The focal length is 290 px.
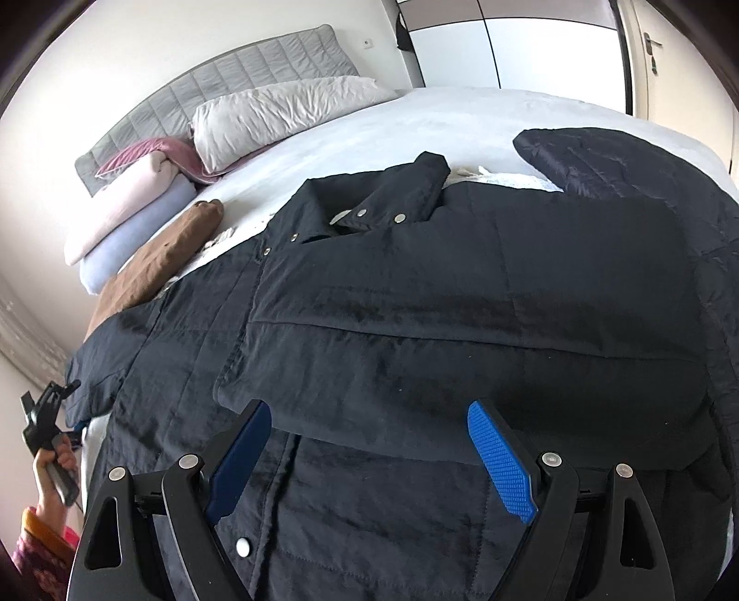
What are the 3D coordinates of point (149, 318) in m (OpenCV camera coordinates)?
(-0.321, -0.003, 0.324)

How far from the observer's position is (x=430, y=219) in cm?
24.1

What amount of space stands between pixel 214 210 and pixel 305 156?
31.6cm

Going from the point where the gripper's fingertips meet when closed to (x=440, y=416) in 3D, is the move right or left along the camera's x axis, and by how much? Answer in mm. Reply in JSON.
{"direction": "right", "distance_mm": 35}

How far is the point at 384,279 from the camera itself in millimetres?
210

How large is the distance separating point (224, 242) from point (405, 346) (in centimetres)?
41.5

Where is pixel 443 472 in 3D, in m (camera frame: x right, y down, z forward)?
(0.037, 0.077, 0.127)

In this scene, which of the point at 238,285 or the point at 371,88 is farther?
the point at 371,88

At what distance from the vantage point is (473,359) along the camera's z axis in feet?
0.50

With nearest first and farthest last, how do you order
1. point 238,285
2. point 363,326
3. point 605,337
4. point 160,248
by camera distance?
point 605,337 < point 363,326 < point 238,285 < point 160,248

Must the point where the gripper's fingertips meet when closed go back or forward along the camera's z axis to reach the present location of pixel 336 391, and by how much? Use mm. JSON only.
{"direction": "forward", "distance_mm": 42}

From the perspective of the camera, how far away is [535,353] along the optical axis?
0.456ft

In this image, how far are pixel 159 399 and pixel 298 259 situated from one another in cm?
20.4

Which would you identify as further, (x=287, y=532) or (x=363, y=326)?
(x=363, y=326)

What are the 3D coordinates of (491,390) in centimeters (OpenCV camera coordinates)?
(6.4, 3.7, 13.7)

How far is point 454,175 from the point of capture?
0.34 m

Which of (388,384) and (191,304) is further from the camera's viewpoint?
(191,304)

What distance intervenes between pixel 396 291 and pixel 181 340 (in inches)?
9.63

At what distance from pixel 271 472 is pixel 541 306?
0.646 ft

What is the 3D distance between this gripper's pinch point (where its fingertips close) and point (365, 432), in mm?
34

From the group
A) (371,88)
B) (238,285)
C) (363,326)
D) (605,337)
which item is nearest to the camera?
(605,337)

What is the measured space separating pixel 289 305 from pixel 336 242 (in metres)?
0.07

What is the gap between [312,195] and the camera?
32.6cm

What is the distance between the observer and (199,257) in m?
0.44

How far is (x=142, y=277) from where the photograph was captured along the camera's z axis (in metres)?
0.41

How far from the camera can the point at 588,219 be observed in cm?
16.3

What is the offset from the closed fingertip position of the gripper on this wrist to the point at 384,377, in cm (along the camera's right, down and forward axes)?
(0.7, -0.3, 3.7)
